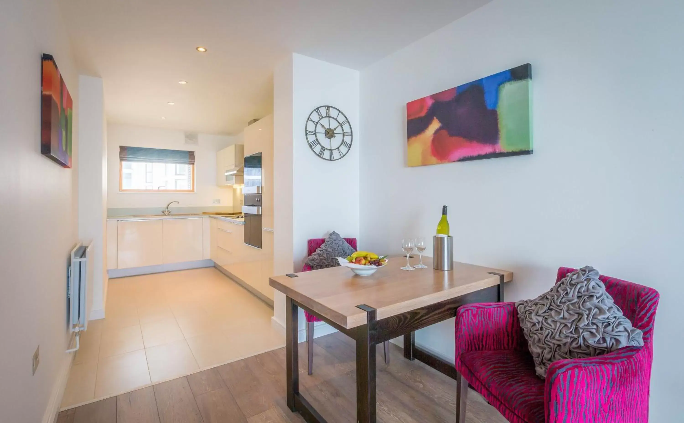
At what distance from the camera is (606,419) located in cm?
108

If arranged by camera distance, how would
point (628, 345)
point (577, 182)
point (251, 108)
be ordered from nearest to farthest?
1. point (628, 345)
2. point (577, 182)
3. point (251, 108)

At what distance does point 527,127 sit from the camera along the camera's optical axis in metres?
1.85

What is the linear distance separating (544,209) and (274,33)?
214 centimetres

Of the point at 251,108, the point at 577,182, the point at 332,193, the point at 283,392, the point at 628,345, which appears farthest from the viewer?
the point at 251,108

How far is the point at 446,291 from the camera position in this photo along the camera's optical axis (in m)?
1.58

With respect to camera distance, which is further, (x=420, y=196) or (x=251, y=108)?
(x=251, y=108)

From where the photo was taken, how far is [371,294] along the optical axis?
1.51 meters

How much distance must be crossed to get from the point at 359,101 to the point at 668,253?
246 centimetres

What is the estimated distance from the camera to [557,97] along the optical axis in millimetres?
1758

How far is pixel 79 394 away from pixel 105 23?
241 cm

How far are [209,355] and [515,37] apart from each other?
2.98 metres

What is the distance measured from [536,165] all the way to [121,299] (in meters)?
4.41

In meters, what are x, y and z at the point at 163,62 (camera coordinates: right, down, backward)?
(-1.55, -1.29, -2.88)

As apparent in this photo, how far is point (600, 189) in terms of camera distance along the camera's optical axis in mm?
1608

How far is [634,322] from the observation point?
1305 mm

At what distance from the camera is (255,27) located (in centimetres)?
233

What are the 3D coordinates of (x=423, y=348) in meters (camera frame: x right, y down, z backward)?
(0.62, 1.05, -2.54)

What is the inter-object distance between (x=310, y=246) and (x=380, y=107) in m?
1.35

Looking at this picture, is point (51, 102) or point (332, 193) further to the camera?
point (332, 193)

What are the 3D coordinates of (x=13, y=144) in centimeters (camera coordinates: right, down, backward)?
(-123, -25, -124)

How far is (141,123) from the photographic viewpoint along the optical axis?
5.17 metres
